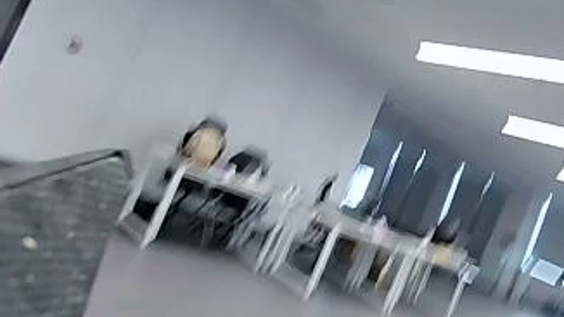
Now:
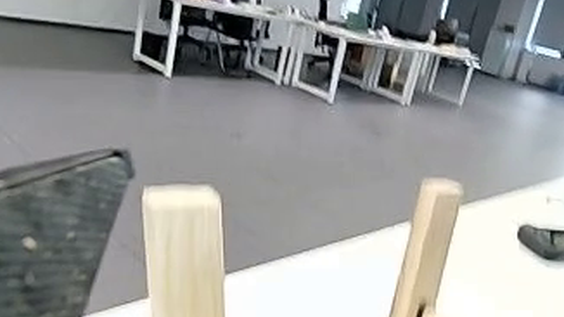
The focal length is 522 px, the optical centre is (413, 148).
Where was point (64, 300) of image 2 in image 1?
on the gripper
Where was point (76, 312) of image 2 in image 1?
on the gripper
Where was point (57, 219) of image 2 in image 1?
on the gripper
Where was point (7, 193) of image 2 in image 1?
on the gripper
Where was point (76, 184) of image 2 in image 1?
on the gripper
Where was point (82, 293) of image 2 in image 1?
on the gripper
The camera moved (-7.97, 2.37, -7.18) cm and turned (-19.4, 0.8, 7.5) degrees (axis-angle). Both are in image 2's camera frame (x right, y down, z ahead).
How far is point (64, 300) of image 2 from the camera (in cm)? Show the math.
In image 1: it moves with the camera, so can't triangulate
Estimated depth ≈ 7.9 cm
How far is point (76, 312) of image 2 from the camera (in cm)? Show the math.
In image 1: it moves with the camera, so can't triangulate
Estimated depth ≈ 8.2 cm
